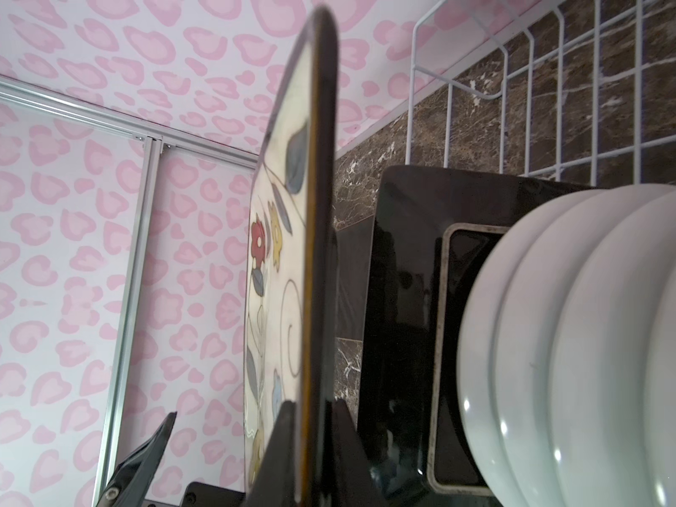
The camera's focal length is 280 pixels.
The estimated depth of pixel 38,58 from the camera is 44.7 cm.
In this image, the depth of pixel 32,132 is roughly 51.7 cm.
Of the pair pixel 528,80 and pixel 88,331, the one farther out is pixel 88,331.
The distance from pixel 411,223 to pixel 609,310 is 8.9 cm.
Of pixel 609,310 and pixel 243,106, the one with the larger depth is pixel 243,106.
